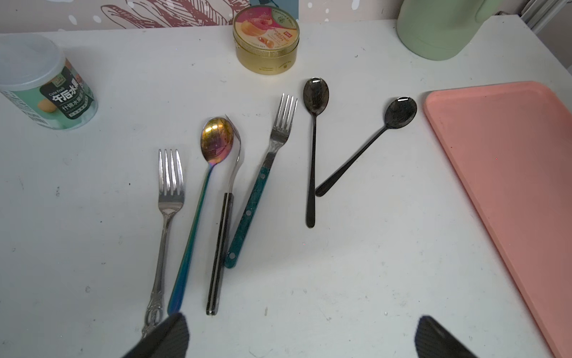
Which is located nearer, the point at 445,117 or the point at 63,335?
the point at 63,335

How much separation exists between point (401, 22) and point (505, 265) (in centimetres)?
40.1

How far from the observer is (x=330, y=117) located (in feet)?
1.16

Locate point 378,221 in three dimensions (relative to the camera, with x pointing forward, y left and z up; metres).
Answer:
(0.285, -0.113, -0.048)

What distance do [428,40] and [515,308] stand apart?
1.255ft

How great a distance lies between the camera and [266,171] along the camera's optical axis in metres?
0.30

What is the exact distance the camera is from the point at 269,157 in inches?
12.20

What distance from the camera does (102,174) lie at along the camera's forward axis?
0.958ft

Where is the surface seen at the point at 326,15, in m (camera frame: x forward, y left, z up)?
(0.457, -0.078, 0.285)

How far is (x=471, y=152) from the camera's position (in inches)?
13.50

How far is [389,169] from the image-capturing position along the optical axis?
319mm

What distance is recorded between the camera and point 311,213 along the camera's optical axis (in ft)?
0.93

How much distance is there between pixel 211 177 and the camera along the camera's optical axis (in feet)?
0.98

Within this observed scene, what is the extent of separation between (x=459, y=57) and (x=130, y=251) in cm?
59.7

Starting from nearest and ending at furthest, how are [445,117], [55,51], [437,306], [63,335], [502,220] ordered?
[63,335], [437,306], [55,51], [502,220], [445,117]

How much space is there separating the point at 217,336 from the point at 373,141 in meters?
0.29

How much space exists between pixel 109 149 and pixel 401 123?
0.38m

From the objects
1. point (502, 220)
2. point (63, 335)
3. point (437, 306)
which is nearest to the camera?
point (63, 335)

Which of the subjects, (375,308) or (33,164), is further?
(33,164)

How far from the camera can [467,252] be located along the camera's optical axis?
0.27 metres

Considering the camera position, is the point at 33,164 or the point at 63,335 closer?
the point at 63,335

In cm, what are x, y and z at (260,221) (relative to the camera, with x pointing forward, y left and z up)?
(27.7, 2.8, -4.6)

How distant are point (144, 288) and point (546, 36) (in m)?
0.89
